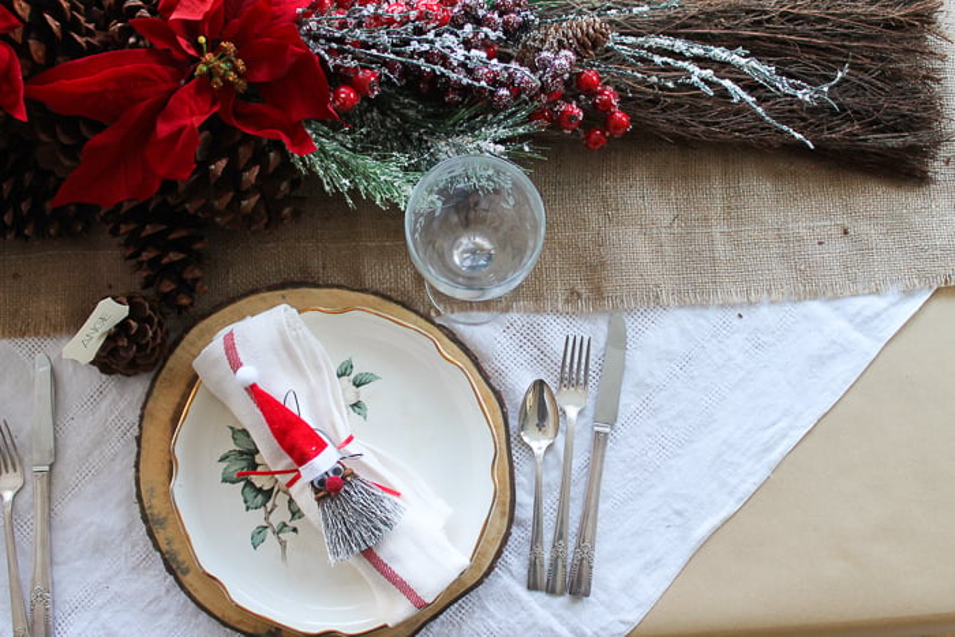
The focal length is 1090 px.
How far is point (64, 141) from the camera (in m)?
0.75
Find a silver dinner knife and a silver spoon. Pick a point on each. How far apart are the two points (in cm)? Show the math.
Silver dinner knife: pixel (598, 456), depth ~ 85.5 cm
Silver spoon: pixel (538, 442), depth ~ 85.0 cm
Difference in the image plane ~ 4.9 cm
Depth difference = 85.5 - 85.0 = 0.5 cm
Straight-line distance = sqrt(difference in the image plane**2 + depth difference**2) = sqrt(4.9**2 + 0.5**2) = 4.9 cm
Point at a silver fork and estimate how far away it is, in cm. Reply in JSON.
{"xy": [572, 408], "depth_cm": 85.7}
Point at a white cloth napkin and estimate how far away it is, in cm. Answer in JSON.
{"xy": [328, 412], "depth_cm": 79.8}
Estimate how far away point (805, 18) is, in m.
0.88
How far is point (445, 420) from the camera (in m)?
0.83
